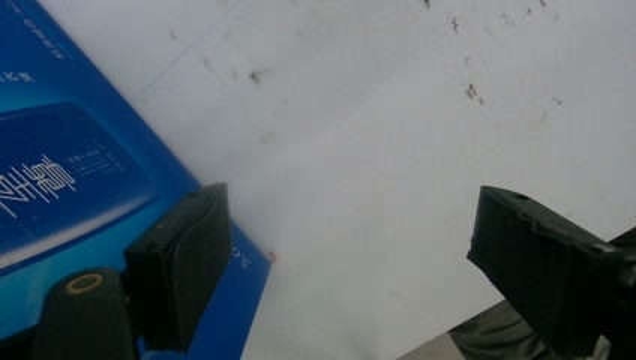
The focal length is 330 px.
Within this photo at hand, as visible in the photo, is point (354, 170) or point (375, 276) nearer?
point (354, 170)

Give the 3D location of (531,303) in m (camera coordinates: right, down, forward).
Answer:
(0.049, 0.029, 0.075)

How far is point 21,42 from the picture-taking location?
16.9cm

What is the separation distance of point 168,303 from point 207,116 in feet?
0.585

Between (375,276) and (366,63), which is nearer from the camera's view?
(366,63)

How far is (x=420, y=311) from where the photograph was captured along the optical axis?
0.271 meters

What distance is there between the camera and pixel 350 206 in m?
0.243

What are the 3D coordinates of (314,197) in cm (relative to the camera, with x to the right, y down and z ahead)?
(-0.3, 1.2, 24.1)

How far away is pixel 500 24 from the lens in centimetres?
20.4

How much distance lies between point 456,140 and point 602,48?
10.5 cm

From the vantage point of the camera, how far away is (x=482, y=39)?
0.207 m

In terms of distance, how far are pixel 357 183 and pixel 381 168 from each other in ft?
0.066

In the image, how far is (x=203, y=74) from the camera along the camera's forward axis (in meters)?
0.216

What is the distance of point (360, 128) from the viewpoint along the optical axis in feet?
0.738

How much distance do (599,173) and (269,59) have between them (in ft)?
0.809

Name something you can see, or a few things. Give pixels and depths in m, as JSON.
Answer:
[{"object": "blue box", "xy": [83, 173], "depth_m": 0.153}, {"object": "sheet", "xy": [375, 113], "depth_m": 0.222}]

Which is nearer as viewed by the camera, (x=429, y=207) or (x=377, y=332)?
(x=429, y=207)

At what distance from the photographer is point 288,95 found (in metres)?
0.219
